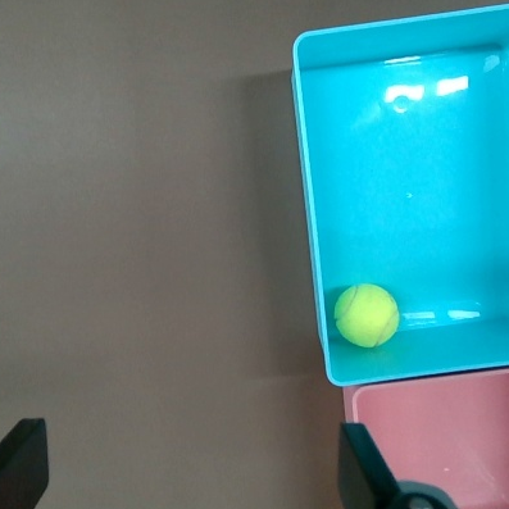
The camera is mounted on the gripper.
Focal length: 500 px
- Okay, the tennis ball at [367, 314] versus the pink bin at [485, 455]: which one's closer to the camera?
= tennis ball
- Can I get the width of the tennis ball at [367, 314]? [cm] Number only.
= 7
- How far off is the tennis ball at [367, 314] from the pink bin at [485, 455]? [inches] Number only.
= 10
